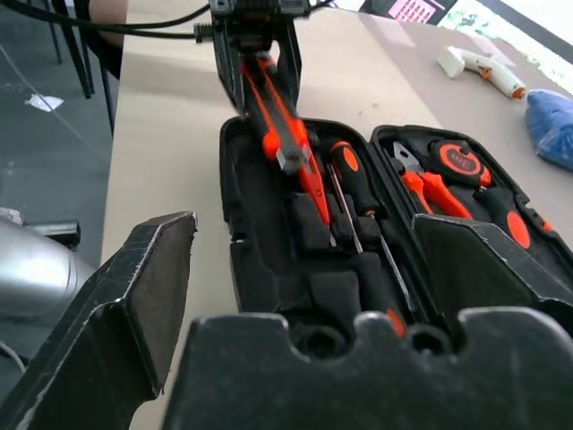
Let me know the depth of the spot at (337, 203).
Depth: 11.5 in.
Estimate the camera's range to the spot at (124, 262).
Roughly 2.5 in from the viewpoint.
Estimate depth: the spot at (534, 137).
I'd say 18.8 in.
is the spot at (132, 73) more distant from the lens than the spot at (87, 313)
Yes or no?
yes
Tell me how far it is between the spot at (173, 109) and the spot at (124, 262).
It's about 12.3 in.
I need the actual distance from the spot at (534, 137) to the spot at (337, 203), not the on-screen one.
Close to 14.4 in.
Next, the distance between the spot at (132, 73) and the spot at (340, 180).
Approximately 9.8 in.
